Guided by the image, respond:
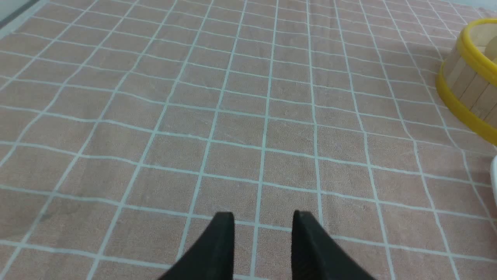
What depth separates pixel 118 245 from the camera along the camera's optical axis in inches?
8.95

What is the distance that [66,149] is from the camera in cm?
27.7

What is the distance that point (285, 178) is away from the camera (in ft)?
0.953

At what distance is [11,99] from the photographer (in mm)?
309

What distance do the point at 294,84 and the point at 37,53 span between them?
27.1 centimetres

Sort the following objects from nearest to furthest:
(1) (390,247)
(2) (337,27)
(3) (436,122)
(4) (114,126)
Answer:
(1) (390,247) < (4) (114,126) < (3) (436,122) < (2) (337,27)

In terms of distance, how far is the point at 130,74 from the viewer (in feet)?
1.183

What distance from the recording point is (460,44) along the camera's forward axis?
0.393 meters

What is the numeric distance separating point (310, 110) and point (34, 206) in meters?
0.253

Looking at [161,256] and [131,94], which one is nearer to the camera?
[161,256]

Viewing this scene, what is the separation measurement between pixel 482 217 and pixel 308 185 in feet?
0.482

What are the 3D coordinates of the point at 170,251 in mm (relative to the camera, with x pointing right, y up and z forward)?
(-53, -70, 230)

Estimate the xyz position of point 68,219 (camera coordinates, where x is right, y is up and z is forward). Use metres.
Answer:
(-0.122, -0.050, 0.235)

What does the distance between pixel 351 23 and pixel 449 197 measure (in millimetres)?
323

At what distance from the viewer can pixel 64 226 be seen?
9.09 inches

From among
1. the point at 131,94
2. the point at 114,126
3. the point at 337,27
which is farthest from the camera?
the point at 337,27

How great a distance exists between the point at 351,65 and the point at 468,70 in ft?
0.415

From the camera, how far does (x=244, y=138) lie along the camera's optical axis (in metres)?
0.317

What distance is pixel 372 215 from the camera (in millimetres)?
275

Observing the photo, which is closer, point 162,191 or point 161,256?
point 161,256

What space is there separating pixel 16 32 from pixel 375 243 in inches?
16.49

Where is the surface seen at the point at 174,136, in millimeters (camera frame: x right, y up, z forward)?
(-66, 7, 305)

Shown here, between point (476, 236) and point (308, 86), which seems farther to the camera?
point (308, 86)
